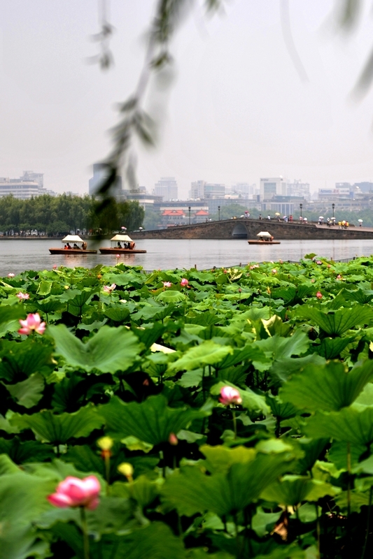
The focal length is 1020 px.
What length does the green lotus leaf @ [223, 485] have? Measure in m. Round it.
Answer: 0.5 meters
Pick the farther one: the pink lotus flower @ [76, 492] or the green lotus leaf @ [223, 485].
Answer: the green lotus leaf
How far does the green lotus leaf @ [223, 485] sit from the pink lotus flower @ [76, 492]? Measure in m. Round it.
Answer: 0.7 meters
